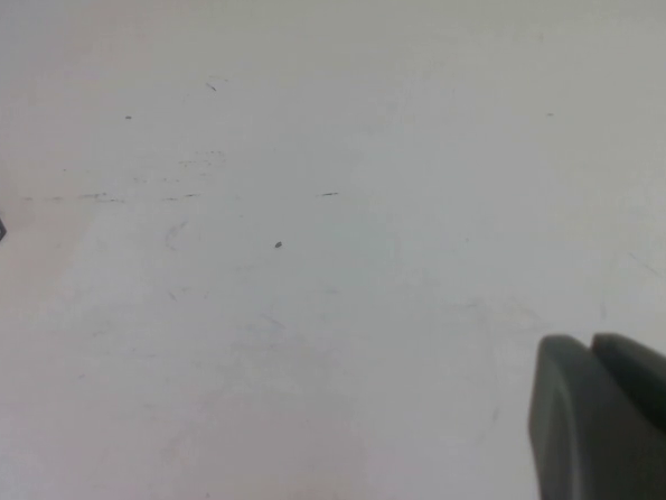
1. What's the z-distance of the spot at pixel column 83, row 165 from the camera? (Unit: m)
0.46m, roughly.
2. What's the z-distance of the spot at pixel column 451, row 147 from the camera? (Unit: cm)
Looks like 44cm.
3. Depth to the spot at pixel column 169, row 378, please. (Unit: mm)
Maybe 316mm.
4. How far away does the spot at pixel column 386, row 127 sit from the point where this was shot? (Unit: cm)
The spot at pixel column 386, row 127 sits about 47cm away.
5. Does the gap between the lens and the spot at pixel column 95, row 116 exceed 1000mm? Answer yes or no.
no
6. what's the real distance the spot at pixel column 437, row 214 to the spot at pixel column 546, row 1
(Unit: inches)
Straight line: 12in.
